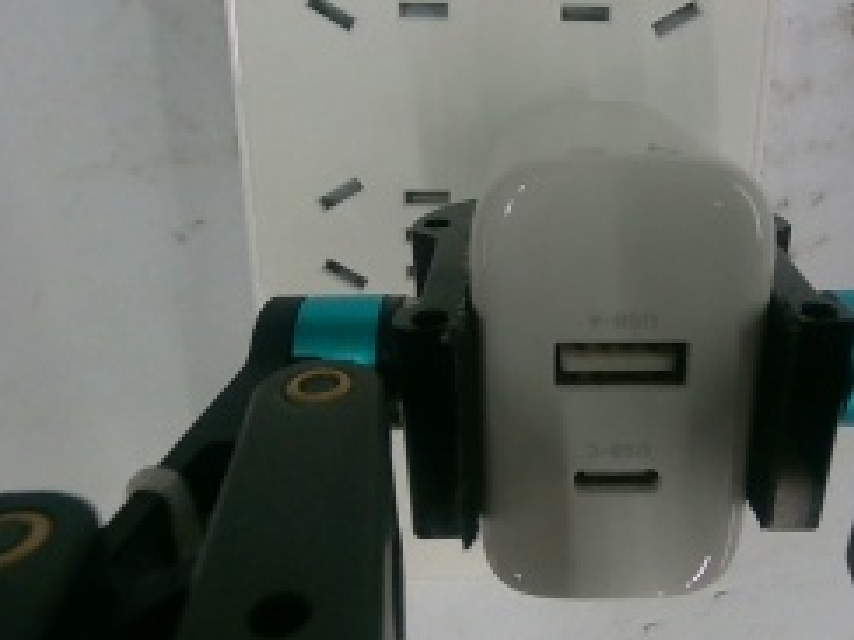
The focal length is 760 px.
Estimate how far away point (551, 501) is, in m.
0.07
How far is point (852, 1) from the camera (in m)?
0.15
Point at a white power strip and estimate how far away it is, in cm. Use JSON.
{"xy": [442, 8], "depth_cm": 11.8}
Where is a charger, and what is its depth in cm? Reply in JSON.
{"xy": [621, 232], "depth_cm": 6.8}
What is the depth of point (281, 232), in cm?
12.8
